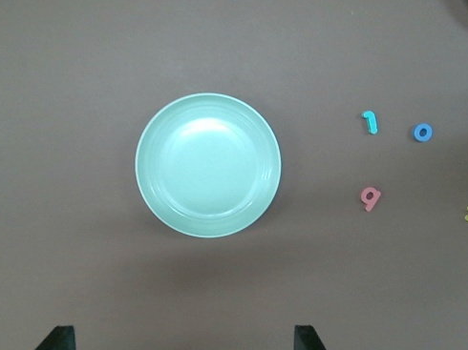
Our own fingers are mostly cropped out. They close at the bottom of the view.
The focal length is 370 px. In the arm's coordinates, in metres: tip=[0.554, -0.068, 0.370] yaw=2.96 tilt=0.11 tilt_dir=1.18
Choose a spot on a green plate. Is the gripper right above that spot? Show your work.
Green plate: at (207, 152)
Going straight down, the gripper lands at: (207, 188)
Error right in the image ≈ 0.001 m
Error up in the image ≈ 0.051 m
Image right, in the arm's axes = (cos(yaw), sin(yaw)) = (cos(2.96), sin(2.96)) = (-0.984, 0.181)
Image up, in the arm's axes = (-sin(yaw), cos(yaw)) = (-0.181, -0.984)
Move = error right * image right + error up * image up = 0.001 * (-0.984, 0.181) + 0.051 * (-0.181, -0.984) = (-0.010, -0.050) m
Goal = tip + move = (0.554, -0.068) + (-0.010, -0.050) = (0.544, -0.118) m
Distance to move = sqrt((-0.010)^2 + (-0.050)^2) = 0.051 m
Lined up (within 0.02 m)? 0.051 >= 0.02, so no
